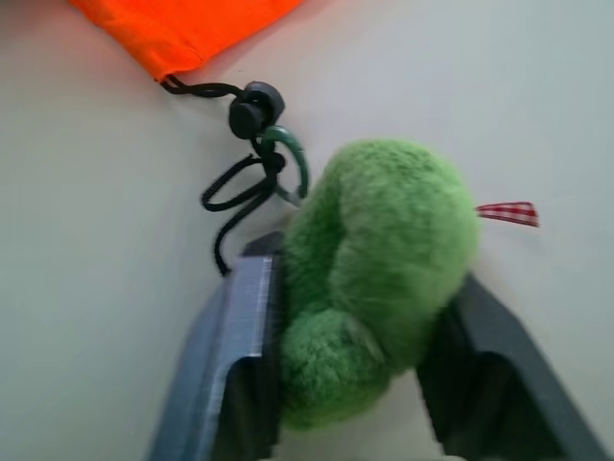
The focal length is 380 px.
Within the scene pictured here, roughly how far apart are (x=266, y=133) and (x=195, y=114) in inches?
1.50

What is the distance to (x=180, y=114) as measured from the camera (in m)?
0.131

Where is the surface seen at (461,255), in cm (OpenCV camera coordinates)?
(2.8, 0.4, 6.5)

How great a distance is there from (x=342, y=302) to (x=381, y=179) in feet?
0.078

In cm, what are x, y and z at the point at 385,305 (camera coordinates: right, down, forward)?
(1.5, 1.3, 6.6)

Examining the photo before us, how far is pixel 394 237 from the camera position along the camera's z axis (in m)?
0.064

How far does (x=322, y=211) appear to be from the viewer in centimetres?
8.0

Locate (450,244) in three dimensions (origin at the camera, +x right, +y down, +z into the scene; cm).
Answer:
(2.5, 0.2, 6.4)

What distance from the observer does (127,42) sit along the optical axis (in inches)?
5.13

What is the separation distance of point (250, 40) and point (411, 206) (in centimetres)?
11.8

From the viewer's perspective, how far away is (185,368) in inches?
2.37

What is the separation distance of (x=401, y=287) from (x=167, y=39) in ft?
0.388

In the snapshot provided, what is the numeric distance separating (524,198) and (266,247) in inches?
3.03

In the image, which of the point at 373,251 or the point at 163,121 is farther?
the point at 163,121

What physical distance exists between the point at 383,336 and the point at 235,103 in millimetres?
78

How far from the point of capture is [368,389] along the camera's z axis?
67 mm

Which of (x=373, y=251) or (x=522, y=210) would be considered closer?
(x=373, y=251)

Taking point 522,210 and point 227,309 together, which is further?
point 522,210

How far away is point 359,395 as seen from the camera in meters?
0.066

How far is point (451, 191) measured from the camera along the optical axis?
66 mm

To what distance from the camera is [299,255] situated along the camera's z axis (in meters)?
0.082
